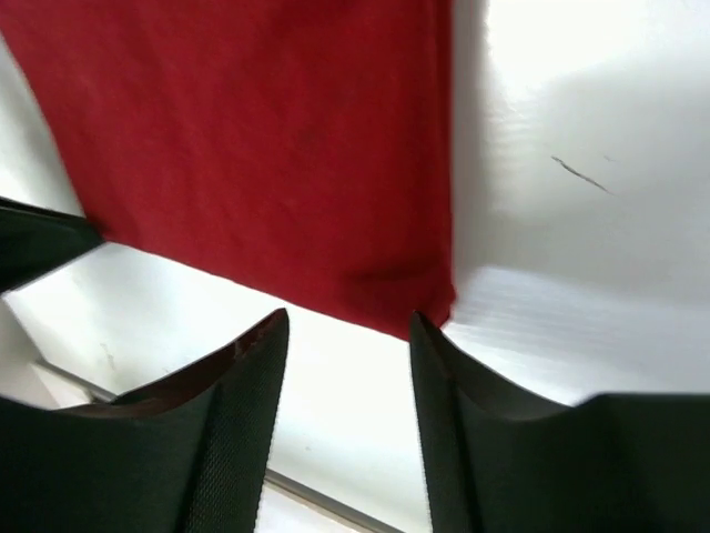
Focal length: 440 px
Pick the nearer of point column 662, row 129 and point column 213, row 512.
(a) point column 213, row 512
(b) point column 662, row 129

(a)

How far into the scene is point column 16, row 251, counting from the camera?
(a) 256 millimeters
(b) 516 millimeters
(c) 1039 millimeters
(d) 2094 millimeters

(a)

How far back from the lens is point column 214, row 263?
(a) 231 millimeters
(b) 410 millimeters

(a)

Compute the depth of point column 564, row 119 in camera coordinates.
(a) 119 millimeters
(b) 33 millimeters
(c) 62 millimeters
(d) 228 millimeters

(a)

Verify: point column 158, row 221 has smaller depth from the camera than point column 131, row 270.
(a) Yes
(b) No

(a)

